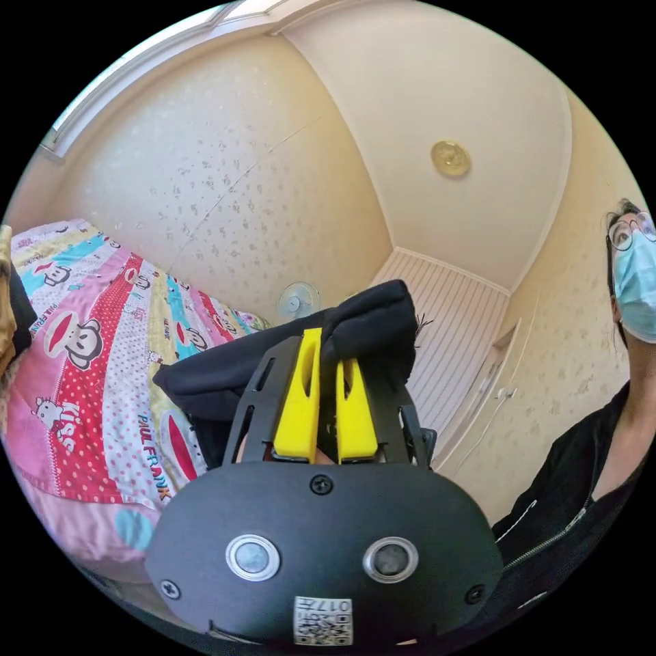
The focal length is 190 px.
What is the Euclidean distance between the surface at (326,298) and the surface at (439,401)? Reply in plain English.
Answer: Close to 7 ft.
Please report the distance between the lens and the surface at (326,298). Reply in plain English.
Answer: The surface at (326,298) sits about 9 ft away.
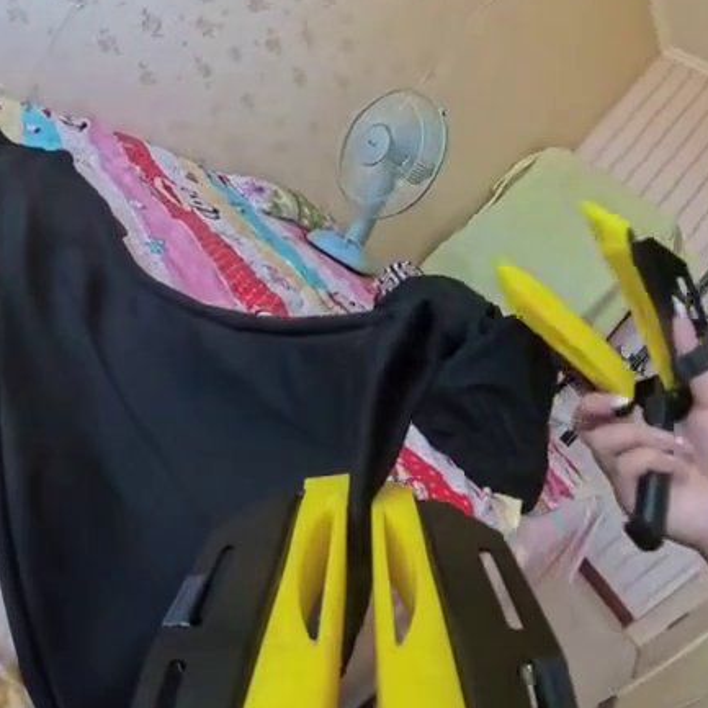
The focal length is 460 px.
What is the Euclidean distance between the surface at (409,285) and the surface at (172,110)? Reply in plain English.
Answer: Close to 4 ft.
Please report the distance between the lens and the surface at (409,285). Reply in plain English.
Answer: The surface at (409,285) sits about 4 ft away.
